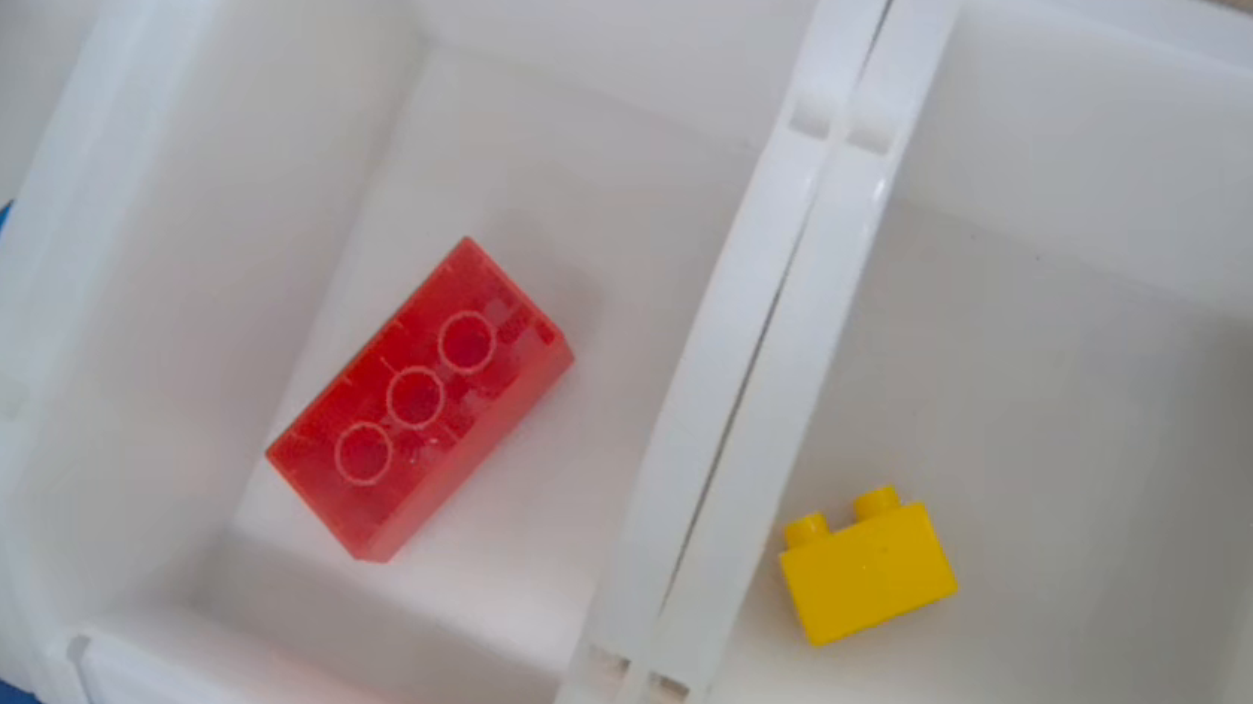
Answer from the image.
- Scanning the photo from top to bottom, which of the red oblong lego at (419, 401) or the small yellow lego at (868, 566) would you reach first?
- The red oblong lego.
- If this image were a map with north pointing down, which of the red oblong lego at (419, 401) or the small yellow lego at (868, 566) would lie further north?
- The small yellow lego.
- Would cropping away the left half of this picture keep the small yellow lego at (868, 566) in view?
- Yes.
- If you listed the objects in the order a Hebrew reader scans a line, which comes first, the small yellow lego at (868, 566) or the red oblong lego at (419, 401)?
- The small yellow lego.
